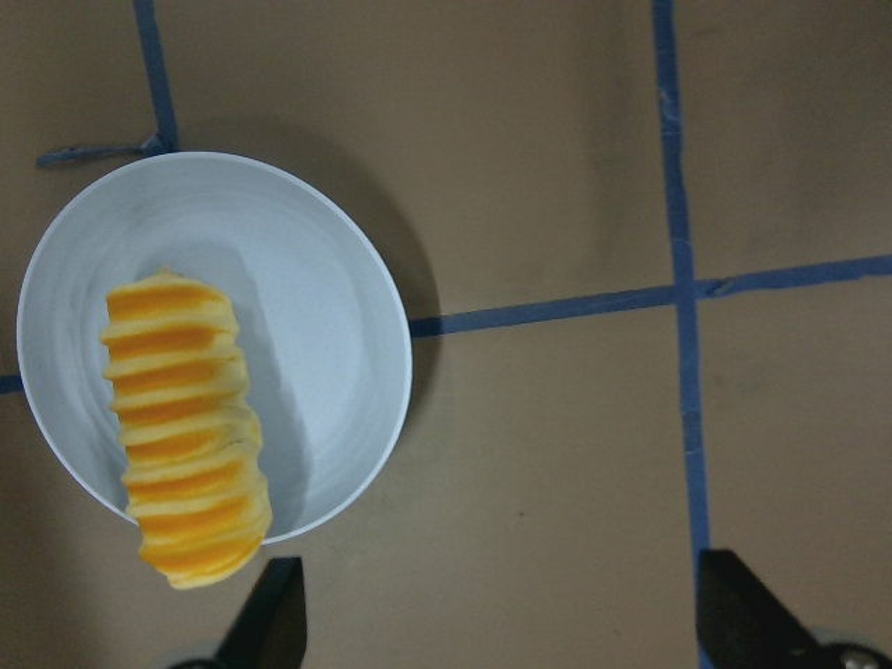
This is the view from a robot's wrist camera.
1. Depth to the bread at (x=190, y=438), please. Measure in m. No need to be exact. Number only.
0.30
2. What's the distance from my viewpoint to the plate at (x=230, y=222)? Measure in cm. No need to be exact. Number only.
33
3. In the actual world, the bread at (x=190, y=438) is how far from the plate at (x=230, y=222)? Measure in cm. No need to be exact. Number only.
11
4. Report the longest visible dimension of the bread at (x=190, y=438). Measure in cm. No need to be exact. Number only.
15
